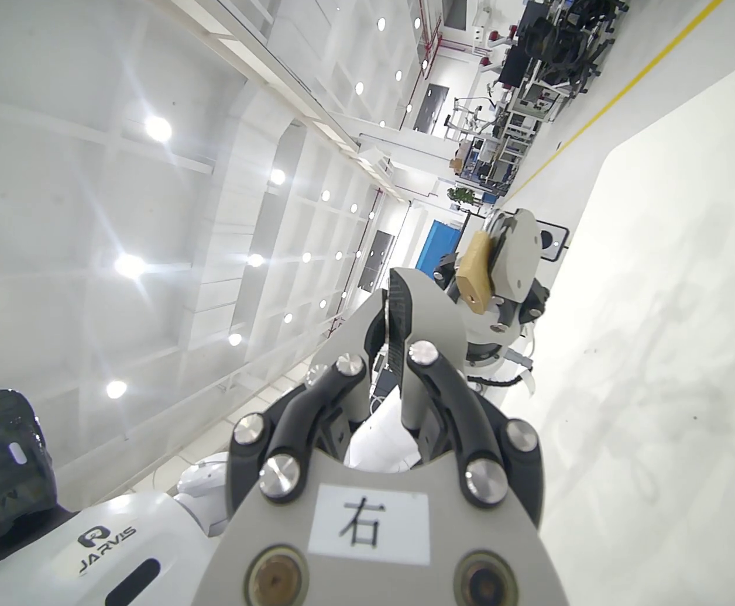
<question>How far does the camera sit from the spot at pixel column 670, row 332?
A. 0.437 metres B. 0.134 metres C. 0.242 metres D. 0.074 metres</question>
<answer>C. 0.242 metres</answer>
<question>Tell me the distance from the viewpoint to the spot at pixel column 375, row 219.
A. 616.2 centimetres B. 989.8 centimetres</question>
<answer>A. 616.2 centimetres</answer>
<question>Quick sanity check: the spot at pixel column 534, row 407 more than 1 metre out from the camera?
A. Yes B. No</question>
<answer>B. No</answer>
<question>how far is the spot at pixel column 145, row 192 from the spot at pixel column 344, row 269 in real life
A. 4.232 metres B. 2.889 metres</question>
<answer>A. 4.232 metres</answer>
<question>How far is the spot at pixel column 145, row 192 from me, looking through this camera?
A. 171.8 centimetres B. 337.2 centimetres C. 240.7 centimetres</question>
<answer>C. 240.7 centimetres</answer>
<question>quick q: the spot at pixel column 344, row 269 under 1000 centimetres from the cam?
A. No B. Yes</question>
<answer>B. Yes</answer>
